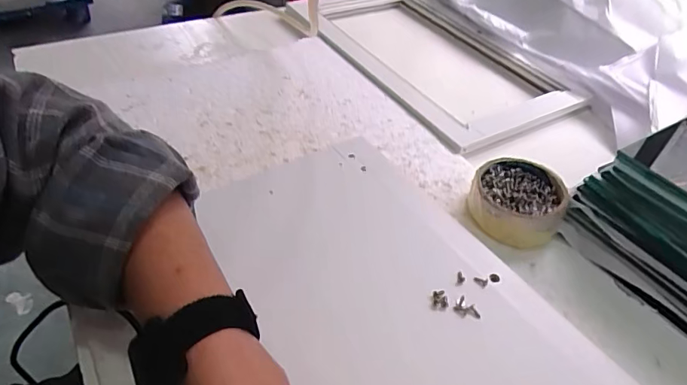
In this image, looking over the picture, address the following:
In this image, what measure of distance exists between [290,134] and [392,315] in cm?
23.3

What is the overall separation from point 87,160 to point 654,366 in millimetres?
419

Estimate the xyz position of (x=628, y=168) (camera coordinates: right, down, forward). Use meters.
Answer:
(0.241, -0.021, 0.393)

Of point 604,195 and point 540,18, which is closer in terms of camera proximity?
point 604,195

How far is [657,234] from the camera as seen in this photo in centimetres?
39.0

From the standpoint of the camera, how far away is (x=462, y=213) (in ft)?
1.495

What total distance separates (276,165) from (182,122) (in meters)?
0.134

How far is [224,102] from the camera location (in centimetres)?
55.8

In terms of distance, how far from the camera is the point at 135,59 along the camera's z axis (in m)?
0.687

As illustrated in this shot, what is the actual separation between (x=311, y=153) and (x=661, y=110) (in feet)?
1.465

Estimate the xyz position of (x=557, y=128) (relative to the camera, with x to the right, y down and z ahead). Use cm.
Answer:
(28.2, -8.5, 61.2)

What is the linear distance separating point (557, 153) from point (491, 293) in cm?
31.3

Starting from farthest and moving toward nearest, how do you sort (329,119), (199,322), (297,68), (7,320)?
(7,320) > (297,68) > (329,119) > (199,322)

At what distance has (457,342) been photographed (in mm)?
408

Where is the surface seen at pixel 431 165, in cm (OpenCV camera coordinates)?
(9.5, -2.9, 50.6)

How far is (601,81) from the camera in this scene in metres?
0.628

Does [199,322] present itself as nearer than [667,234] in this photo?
Yes

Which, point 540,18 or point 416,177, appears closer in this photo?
point 416,177

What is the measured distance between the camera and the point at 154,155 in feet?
0.933

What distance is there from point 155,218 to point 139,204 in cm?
1.2

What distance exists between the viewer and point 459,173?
1.626ft

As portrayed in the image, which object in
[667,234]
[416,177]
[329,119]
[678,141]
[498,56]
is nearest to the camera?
[667,234]

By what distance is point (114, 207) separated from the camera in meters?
0.260
